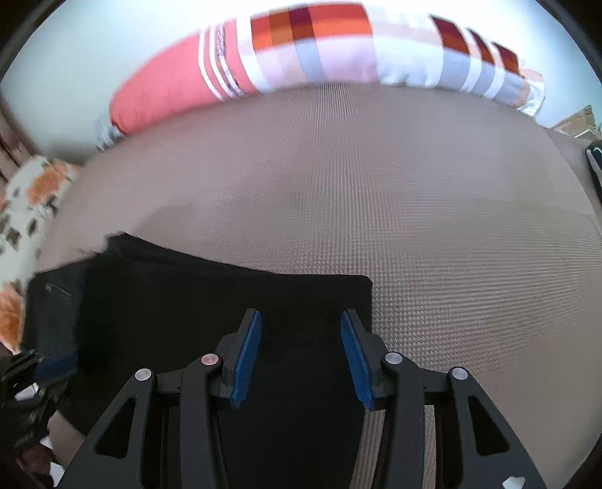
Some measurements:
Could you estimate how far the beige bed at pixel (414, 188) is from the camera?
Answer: ~171 mm
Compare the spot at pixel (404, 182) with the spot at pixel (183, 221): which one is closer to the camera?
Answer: the spot at pixel (404, 182)
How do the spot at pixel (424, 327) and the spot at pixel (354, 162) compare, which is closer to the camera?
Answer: the spot at pixel (424, 327)
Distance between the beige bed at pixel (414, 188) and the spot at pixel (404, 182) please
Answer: ~10 mm
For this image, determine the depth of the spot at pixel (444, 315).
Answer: ~124 mm
